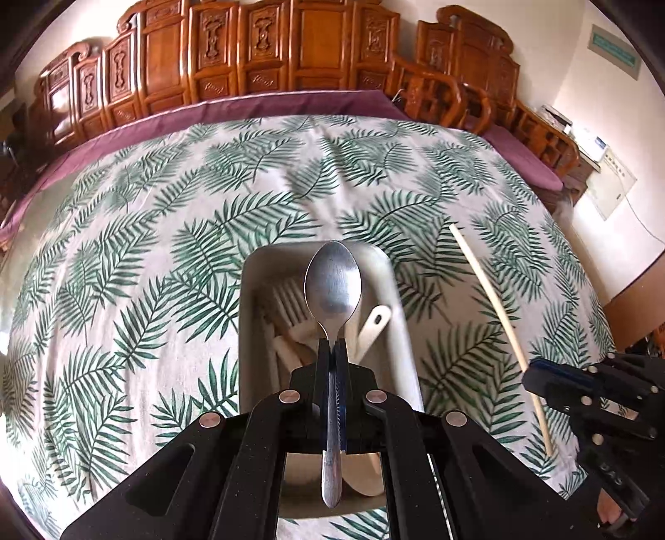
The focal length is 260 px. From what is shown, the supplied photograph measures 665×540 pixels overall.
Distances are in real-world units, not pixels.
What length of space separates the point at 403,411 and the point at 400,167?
399 mm

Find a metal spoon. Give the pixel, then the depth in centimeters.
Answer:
(332, 282), 13.1 centimeters

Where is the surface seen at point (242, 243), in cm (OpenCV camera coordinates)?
(-9.9, -4.4, 26.9)

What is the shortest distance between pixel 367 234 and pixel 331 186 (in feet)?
0.310

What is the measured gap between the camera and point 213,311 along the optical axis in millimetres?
225

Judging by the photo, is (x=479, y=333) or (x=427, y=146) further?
(x=427, y=146)

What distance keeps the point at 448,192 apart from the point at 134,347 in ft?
1.551

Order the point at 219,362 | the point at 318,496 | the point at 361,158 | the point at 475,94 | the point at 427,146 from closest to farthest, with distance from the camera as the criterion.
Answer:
the point at 318,496 < the point at 219,362 < the point at 361,158 < the point at 427,146 < the point at 475,94

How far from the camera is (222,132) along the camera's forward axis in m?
0.406

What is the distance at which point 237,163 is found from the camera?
34.9 centimetres

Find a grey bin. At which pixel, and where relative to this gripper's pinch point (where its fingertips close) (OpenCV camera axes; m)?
(398,316), offset (0.051, -0.009, 0.058)

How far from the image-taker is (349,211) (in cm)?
31.1

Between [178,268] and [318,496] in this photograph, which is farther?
[178,268]

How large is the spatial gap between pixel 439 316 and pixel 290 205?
217mm

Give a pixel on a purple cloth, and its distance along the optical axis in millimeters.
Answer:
(291, 103), 750 millimeters

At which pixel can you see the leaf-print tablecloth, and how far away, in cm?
[166,232], 26.9 cm

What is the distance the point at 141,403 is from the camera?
16.7 centimetres

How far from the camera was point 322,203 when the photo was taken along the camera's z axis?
0.315 m

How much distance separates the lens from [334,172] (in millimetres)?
350

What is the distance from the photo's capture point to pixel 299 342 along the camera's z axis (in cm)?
21.4

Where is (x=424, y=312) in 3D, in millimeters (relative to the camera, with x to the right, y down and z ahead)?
(95, 30, 248)
